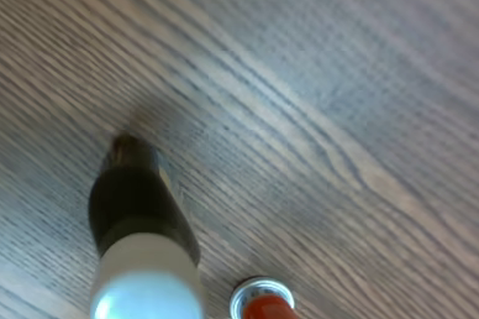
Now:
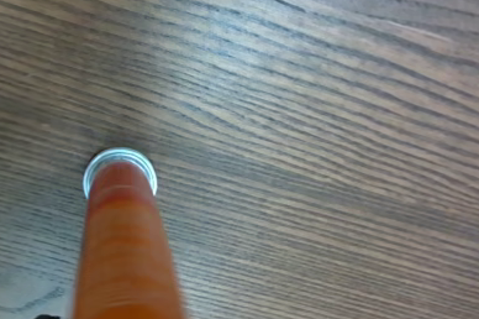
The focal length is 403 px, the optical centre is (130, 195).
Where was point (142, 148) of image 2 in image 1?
[290, 286]
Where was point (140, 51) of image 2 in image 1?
[328, 218]
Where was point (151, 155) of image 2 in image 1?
[294, 293]
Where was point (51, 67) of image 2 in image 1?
[255, 203]
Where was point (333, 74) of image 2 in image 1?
[455, 287]
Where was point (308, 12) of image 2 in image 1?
[460, 239]
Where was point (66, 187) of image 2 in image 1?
[215, 292]
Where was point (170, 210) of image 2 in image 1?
out of view
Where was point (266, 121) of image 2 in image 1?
[391, 301]
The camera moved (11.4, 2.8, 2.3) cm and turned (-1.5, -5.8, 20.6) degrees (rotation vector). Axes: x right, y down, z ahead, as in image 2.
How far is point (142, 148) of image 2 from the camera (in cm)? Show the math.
Match in image 1: (290, 286)
Lens distortion: small
With the camera's turn undone = (290, 286) rotated by (1.5, 5.8, -20.6) degrees = (359, 207)
Disparity in x = 359 - 142 = 217 px
Pixels from centre = 359 - 130 = 229 px
Depth = (focal length * move right - pixels from centre * move ahead) / disparity = (403 * 11.4 - 229 * 2.3) / 217 = (4594.2 - 526.7) / 217 = 4067.5 / 217 = 18.7 cm
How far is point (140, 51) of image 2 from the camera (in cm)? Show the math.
Match in image 1: (328, 218)
Lens distortion: small
With the camera's turn undone = (328, 218) rotated by (1.5, 5.8, -20.6) degrees = (374, 126)
Disparity in x = 374 - 140 = 234 px
Pixels from centre = 374 - 130 = 244 px
Depth = (focal length * move right - pixels from centre * move ahead) / disparity = (403 * 11.4 - 244 * 2.3) / 234 = (4594.2 - 561.2) / 234 = 4033 / 234 = 17.2 cm
